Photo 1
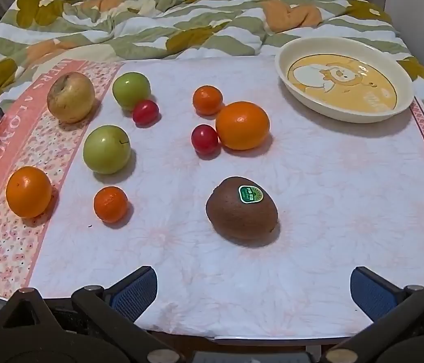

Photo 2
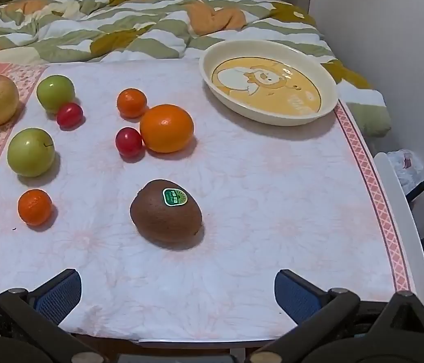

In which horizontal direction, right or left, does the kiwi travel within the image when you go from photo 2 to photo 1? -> Right.
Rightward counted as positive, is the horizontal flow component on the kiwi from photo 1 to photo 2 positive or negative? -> Negative.
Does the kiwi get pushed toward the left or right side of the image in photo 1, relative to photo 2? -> Right.
